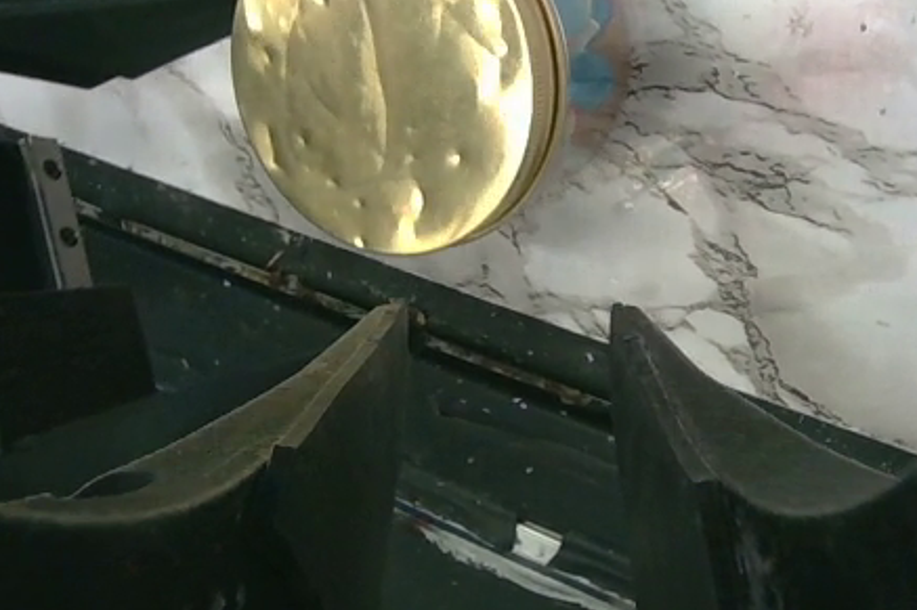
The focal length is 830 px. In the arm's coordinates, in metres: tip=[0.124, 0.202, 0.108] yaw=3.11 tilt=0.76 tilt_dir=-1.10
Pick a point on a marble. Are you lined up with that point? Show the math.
Marble: at (899, 191)
Going straight down, the gripper lands at: (662, 218)
Error right in the picture ≈ 0.062 m
Error up in the picture ≈ 0.011 m
Picture right, in the arm's axes = (cos(yaw), sin(yaw)) = (cos(3.11), sin(3.11)) = (-1.000, 0.032)
Picture up, in the arm's axes = (-sin(yaw), cos(yaw)) = (-0.032, -1.000)
Move = error right × picture right + error up × picture up = 0.062 × (-1.000, 0.032) + 0.011 × (-0.032, -1.000) = (-0.062, -0.009) m
New position = tip + move = (0.124, 0.202) + (-0.062, -0.009) = (0.062, 0.193) m
Distance to move = √((-0.062)² + (-0.009)²) = 0.063 m
Lined up (within 0.02 m)? 0.063 ≥ 0.02, so no
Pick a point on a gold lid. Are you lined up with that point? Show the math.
Gold lid: at (395, 55)
Going straight down, the gripper lands at: (662, 218)
Error right in the picture ≈ -0.041 m
Error up in the picture ≈ 0.048 m
Picture right, in the arm's axes = (cos(yaw), sin(yaw)) = (cos(3.11), sin(3.11)) = (-1.000, 0.032)
Picture up, in the arm's axes = (-sin(yaw), cos(yaw)) = (-0.032, -1.000)
Move = error right × picture right + error up × picture up = -0.041 × (-1.000, 0.032) + 0.048 × (-0.032, -1.000) = (0.039, -0.049) m
New position = tip + move = (0.124, 0.202) + (0.039, -0.049) = (0.163, 0.153) m
Distance to move = √(0.039² + (-0.049)²) = 0.063 m
Lined up (within 0.02 m)? 0.063 ≥ 0.02, so no
